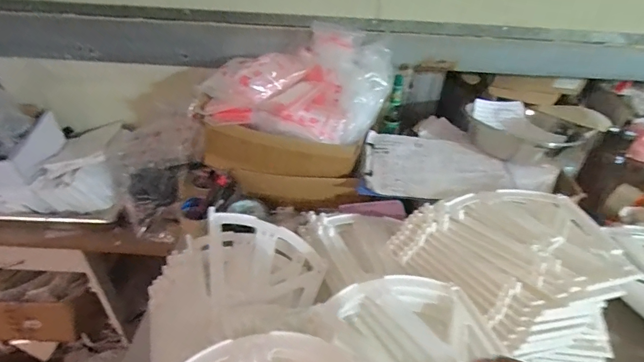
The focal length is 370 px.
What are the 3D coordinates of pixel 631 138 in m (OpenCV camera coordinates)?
(0.610, -0.084, 0.737)

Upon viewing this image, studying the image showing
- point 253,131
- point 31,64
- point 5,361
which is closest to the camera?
point 253,131

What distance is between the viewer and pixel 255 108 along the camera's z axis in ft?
2.376

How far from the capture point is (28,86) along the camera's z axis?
0.943m

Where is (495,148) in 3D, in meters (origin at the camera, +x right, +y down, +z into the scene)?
(0.374, -0.070, 0.805)

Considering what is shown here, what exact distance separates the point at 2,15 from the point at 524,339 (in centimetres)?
116.7

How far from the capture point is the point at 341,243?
67.6 centimetres

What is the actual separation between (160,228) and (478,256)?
2.156 ft

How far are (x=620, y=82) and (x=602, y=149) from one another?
0.374 m

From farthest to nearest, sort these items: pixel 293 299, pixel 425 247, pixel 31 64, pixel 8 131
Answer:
pixel 31 64
pixel 8 131
pixel 425 247
pixel 293 299

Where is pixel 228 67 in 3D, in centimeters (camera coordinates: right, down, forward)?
(-19.4, -23.4, 77.4)

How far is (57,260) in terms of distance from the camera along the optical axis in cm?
90.1

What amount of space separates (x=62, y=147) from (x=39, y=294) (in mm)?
384

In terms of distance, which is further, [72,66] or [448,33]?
[72,66]

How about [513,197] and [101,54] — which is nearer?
[513,197]

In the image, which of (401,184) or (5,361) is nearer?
(401,184)

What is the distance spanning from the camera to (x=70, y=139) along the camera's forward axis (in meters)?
0.986

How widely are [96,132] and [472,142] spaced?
37.80 inches

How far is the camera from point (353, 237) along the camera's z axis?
2.346 ft

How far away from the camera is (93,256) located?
93.2cm

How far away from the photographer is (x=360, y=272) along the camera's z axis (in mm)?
630

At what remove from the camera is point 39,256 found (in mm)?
900

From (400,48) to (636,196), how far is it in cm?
60.7
